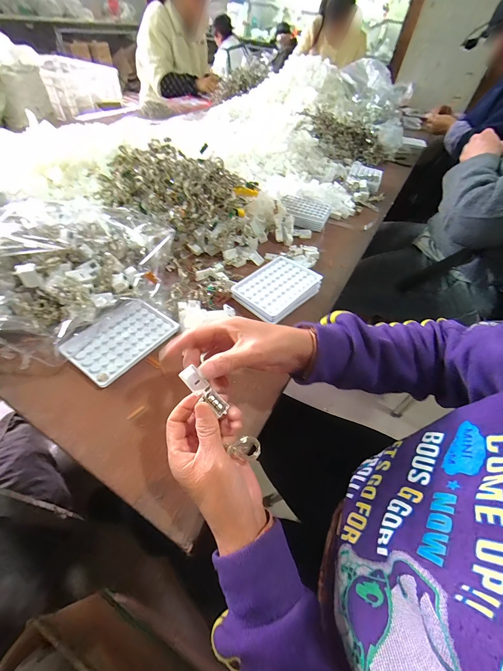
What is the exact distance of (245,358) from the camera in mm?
249

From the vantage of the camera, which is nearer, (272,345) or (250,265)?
(272,345)

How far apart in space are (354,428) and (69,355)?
501 mm

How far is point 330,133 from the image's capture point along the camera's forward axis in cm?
97.8

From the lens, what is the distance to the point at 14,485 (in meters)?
0.586

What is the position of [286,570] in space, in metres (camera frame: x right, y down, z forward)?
(0.029, 0.195, 0.224)

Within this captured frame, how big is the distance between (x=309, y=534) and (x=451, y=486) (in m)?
0.316

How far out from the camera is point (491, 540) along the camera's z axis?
7.12 inches

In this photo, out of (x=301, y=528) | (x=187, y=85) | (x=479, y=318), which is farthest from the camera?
(x=187, y=85)

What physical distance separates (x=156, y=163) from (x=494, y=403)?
24.52 inches

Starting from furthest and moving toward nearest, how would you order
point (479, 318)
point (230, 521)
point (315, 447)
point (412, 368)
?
point (479, 318) → point (315, 447) → point (412, 368) → point (230, 521)

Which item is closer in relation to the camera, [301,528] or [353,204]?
[301,528]

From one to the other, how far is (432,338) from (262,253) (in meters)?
0.357

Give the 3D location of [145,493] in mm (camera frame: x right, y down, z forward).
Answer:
(-105, 156, 268)

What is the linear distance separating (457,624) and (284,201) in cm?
71.6

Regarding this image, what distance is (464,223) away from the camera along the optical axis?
1.876 feet

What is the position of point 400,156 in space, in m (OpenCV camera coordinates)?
(0.576, -0.692, 1.044)

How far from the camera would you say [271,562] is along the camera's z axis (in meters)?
0.217

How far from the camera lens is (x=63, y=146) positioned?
0.627 m

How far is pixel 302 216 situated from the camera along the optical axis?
62.3cm

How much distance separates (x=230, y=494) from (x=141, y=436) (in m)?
0.134

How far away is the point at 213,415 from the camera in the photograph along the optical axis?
0.245 m

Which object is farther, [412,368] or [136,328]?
[136,328]
